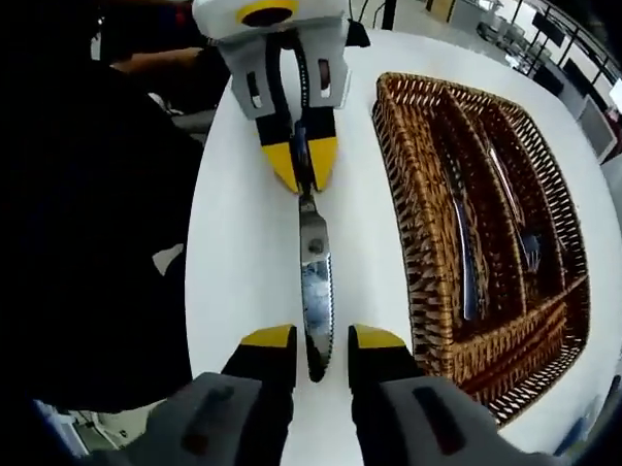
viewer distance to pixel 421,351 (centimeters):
13
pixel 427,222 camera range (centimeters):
12
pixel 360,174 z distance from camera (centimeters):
19
